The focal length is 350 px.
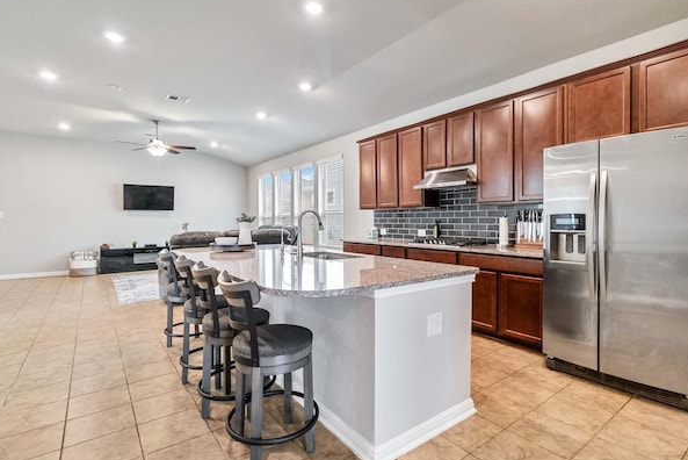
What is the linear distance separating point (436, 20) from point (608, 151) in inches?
70.5

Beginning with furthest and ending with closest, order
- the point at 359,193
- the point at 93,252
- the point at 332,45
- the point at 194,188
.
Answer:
the point at 194,188 → the point at 93,252 → the point at 359,193 → the point at 332,45

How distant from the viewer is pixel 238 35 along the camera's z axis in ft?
11.6

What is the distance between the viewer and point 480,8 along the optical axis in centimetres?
284

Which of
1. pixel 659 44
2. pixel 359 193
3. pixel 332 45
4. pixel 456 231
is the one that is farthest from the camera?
pixel 359 193

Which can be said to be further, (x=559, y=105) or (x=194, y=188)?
(x=194, y=188)

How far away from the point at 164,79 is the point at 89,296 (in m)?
3.71

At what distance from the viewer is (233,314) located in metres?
1.91

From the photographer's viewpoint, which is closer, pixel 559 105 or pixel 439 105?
pixel 559 105

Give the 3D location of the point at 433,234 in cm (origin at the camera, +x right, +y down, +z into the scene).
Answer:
(124, 6, 481)

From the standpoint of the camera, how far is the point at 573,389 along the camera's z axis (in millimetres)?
2470

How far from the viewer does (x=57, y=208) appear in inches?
316

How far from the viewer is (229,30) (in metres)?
3.47

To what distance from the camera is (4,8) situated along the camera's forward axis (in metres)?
3.30

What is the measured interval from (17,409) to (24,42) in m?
3.80

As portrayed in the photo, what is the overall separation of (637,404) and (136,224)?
9.82 m

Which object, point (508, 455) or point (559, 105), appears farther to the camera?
point (559, 105)

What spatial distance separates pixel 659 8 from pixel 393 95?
8.92 feet

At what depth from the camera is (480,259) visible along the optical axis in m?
3.45

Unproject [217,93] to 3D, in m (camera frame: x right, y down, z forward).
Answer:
(-1.87, -2.03, 5.26)

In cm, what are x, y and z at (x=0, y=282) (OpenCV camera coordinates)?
(-684, 105, 714)

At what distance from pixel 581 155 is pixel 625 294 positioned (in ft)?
3.40

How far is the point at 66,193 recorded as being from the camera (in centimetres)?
812
